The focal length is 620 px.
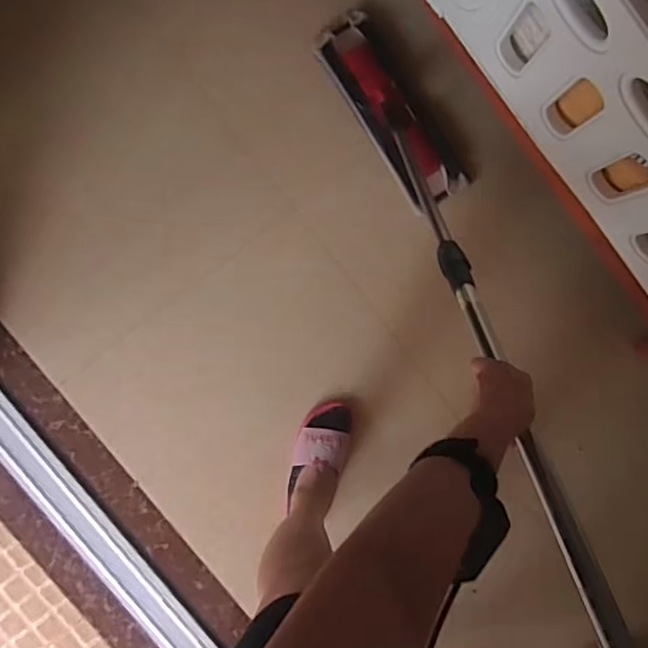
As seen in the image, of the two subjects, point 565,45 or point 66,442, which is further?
point 66,442

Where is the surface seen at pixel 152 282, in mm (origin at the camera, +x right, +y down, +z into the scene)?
(-349, -91, 1358)

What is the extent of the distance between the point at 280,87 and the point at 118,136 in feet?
1.115

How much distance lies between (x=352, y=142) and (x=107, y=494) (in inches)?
34.20

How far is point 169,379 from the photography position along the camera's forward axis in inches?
53.96

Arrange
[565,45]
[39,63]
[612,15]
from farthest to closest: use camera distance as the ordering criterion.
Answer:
[39,63] → [565,45] → [612,15]

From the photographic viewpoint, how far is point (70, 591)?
1.335 m

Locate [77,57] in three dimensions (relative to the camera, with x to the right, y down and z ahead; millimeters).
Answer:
(-479, -531, 1285)

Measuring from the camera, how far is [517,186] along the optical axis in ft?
4.375

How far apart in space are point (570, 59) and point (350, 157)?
0.638 metres

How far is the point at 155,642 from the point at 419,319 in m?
0.828

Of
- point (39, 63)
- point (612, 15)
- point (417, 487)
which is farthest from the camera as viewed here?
point (39, 63)

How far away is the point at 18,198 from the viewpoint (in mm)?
1297

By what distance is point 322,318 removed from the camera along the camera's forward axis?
135.1cm

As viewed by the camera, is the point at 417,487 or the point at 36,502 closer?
the point at 417,487

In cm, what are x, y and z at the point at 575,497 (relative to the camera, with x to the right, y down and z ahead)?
(56.1, 38.5, 132.3)

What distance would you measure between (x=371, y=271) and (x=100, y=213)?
56.2 centimetres

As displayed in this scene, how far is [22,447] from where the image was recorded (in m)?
1.340

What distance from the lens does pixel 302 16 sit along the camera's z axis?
130.3 centimetres

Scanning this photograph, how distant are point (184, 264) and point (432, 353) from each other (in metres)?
0.558

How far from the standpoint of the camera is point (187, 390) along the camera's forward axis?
137.4 centimetres

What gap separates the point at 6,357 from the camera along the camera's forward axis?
4.339 feet
